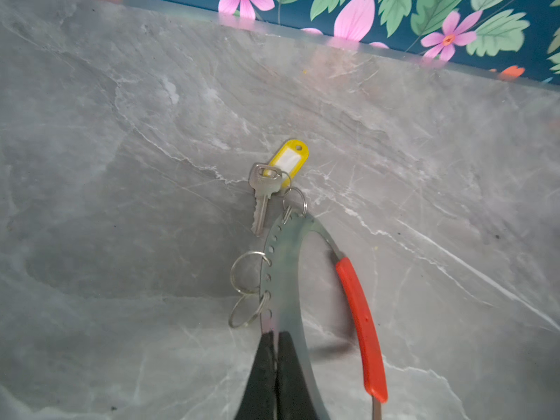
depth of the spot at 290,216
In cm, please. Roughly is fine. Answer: 18 cm
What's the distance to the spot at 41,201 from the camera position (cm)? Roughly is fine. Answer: 15 cm
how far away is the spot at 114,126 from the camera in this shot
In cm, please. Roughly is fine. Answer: 17 cm
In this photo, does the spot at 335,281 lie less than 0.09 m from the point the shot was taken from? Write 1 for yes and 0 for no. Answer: 0
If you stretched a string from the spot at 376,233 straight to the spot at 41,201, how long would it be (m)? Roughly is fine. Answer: 0.24 m
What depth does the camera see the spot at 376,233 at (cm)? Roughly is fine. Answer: 19 cm
